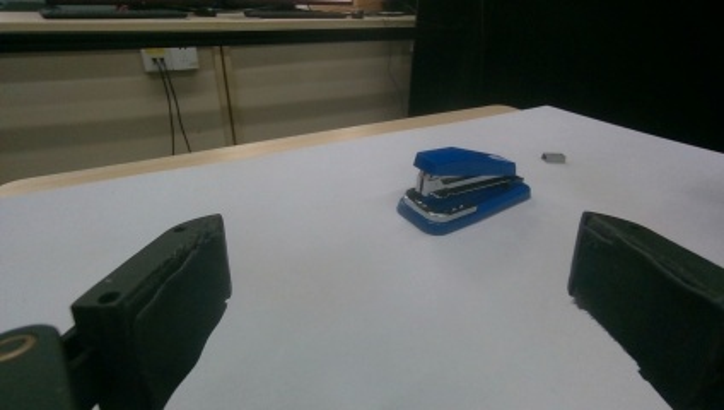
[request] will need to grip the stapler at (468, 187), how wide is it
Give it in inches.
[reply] 2.7 in
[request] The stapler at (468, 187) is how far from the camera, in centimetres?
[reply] 32.8 cm
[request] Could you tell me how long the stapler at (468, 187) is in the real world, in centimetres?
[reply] 11.4 cm
